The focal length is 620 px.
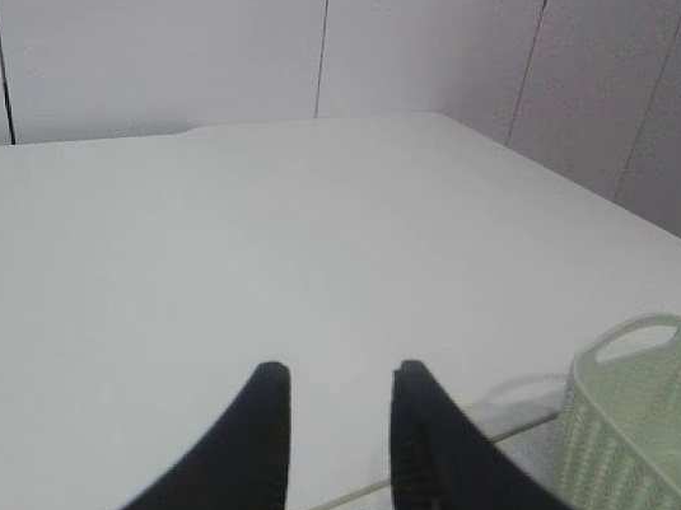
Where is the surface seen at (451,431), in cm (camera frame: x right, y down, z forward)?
(1.6, 2.6, 9.2)

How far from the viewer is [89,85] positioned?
0.735 meters

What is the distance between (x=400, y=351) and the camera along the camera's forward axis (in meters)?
0.476

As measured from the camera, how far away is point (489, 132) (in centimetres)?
107.6

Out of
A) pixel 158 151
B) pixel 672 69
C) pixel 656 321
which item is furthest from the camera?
pixel 672 69

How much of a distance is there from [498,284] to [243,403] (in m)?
0.505

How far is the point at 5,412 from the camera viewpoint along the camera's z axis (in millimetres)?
379

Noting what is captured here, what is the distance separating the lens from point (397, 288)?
1.806ft

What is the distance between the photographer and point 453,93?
3.264 ft

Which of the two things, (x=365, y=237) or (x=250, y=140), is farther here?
(x=250, y=140)

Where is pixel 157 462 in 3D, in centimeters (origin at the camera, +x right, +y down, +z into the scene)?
(-10.5, 11.9, 36.2)

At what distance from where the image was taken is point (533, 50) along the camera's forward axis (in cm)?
102.0

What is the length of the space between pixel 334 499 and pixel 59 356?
0.210 m

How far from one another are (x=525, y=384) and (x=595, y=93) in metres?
0.843

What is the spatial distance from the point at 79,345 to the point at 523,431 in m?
0.308

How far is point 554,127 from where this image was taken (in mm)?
1139

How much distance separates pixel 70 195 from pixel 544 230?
0.496 meters

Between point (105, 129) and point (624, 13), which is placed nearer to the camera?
point (105, 129)

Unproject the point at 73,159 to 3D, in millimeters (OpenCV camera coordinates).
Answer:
(-297, -106, 692)

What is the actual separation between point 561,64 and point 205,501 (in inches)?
44.13

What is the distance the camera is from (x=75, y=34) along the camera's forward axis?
69.9cm

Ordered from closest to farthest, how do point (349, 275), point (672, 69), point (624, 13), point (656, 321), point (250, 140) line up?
point (656, 321)
point (349, 275)
point (250, 140)
point (624, 13)
point (672, 69)

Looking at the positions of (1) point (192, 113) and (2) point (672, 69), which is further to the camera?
(2) point (672, 69)
